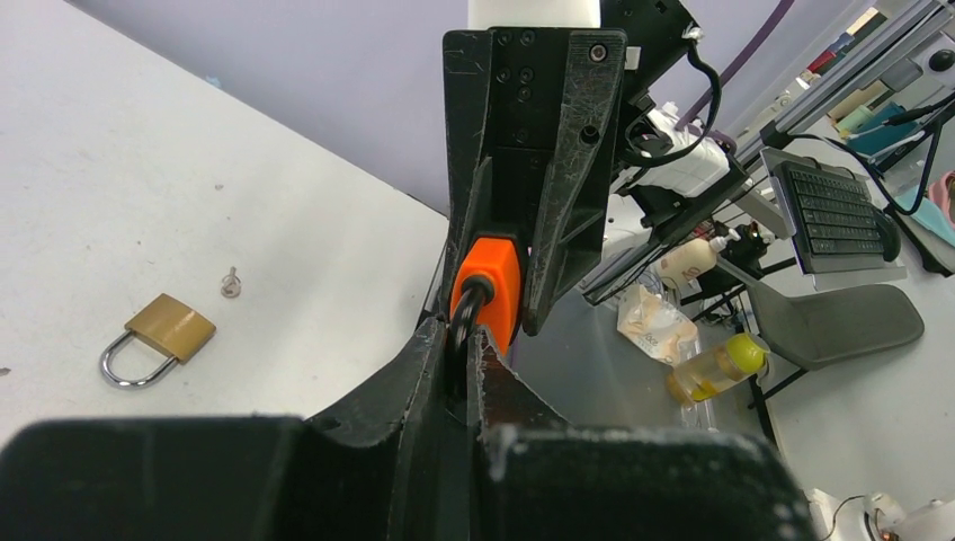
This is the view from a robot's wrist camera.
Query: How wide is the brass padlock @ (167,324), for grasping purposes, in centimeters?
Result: 6.2 centimeters
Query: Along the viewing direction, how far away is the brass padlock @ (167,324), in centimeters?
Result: 49.3 centimeters
